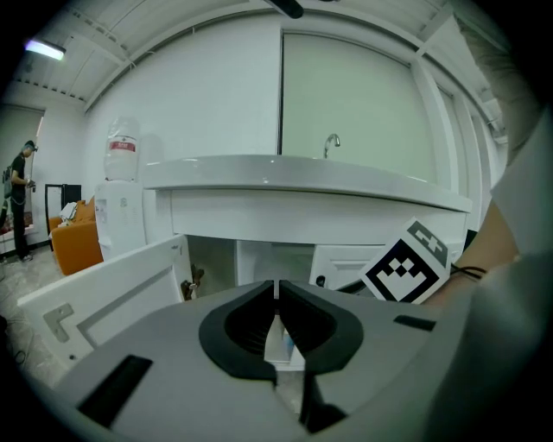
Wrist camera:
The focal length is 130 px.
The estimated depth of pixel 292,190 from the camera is 21cm.
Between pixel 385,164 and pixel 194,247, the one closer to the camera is pixel 194,247.
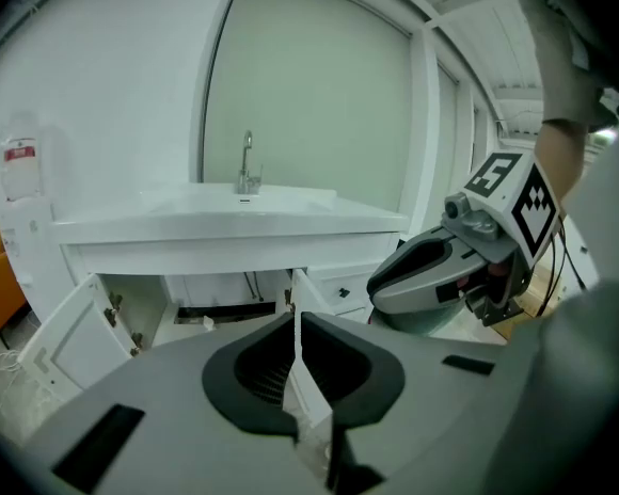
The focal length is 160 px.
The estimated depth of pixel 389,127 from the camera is 104cm.
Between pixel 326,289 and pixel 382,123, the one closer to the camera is pixel 326,289.
